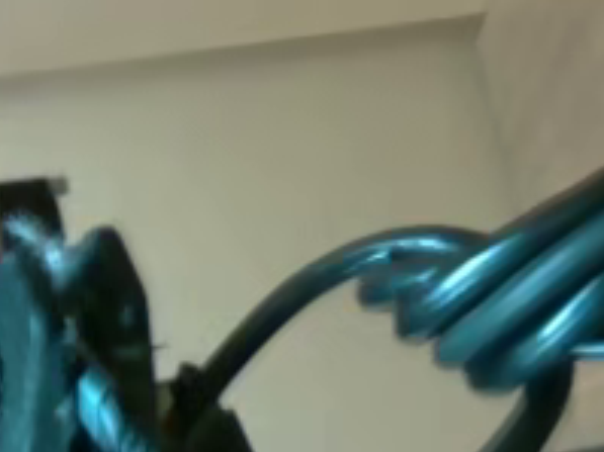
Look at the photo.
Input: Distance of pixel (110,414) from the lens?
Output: 5.6 inches
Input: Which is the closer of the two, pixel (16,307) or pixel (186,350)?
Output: pixel (16,307)
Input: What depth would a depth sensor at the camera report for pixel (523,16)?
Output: 36.9 inches
